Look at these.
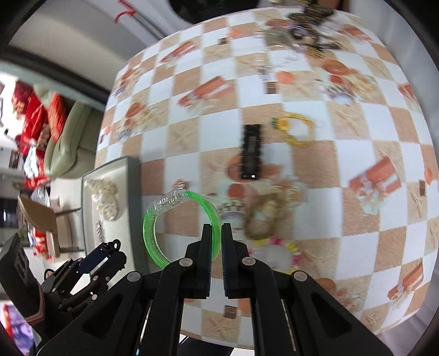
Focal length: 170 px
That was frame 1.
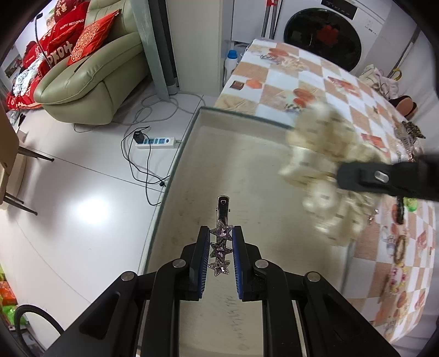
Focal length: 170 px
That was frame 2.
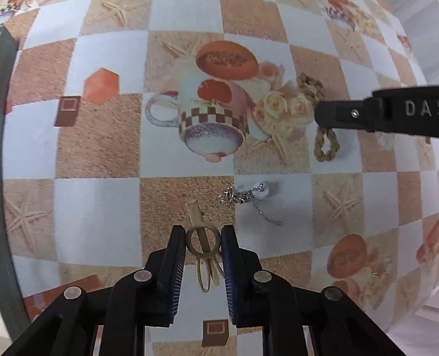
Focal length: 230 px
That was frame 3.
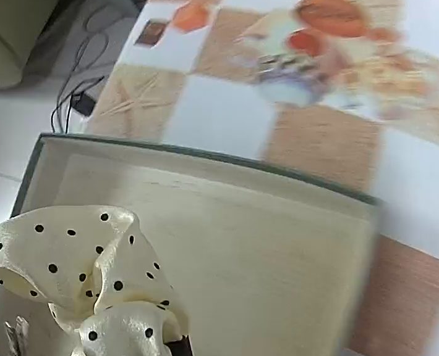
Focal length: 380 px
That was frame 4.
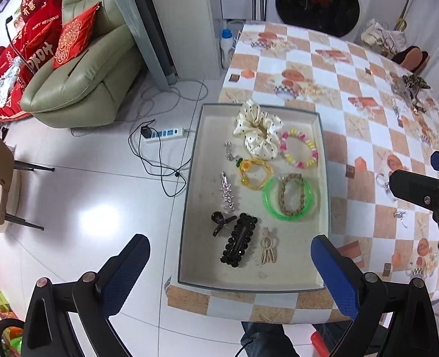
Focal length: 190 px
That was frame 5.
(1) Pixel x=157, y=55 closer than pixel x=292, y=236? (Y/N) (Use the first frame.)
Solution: N
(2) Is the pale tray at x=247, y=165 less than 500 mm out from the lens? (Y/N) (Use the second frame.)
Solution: Y
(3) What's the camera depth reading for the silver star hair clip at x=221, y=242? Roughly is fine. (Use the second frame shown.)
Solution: The silver star hair clip at x=221, y=242 sits about 127 mm away.
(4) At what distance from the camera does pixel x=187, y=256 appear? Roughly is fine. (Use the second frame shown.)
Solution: Roughly 86 mm.
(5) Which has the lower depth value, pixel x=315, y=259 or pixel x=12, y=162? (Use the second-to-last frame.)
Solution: Closer: pixel x=315, y=259
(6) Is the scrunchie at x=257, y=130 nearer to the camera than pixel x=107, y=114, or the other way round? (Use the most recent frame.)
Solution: The scrunchie at x=257, y=130 is in front.
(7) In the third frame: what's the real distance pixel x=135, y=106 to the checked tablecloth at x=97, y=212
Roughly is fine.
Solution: They're about 81 mm apart.
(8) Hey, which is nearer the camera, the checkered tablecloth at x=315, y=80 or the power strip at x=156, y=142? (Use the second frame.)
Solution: It looks like the checkered tablecloth is nearer.
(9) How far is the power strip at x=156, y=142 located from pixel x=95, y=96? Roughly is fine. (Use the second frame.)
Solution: I'd say 421 mm.
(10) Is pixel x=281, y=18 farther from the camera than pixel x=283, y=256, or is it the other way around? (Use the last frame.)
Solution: Probably pixel x=281, y=18.
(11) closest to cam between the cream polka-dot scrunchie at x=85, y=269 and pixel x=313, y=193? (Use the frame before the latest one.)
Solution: It looks like the cream polka-dot scrunchie at x=85, y=269 is nearer.
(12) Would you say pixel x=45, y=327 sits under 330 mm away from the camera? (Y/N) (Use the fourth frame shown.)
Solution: Y
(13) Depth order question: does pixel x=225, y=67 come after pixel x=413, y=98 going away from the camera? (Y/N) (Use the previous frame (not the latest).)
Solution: Y
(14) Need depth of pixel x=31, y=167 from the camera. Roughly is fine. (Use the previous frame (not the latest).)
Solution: It's 234 mm away.
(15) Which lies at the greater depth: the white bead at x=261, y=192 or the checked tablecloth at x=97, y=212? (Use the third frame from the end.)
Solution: The white bead, by depth.
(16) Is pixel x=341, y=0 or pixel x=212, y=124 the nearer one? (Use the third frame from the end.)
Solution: The closer one is pixel x=212, y=124.
